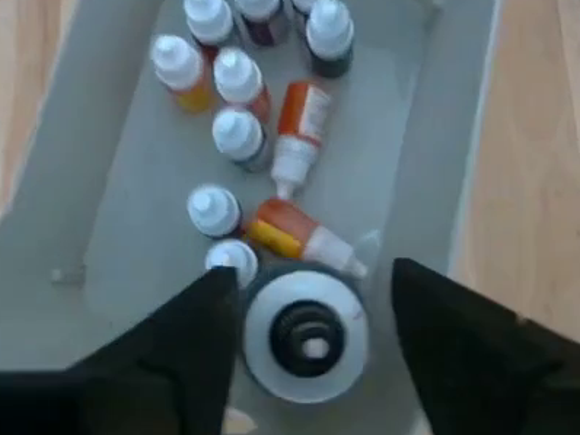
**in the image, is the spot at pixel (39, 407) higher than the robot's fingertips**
no

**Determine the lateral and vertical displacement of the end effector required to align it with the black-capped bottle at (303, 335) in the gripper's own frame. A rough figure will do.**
left: 0 cm / down: 3 cm

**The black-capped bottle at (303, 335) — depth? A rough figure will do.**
~14 cm

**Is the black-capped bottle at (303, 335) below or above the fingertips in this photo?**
below

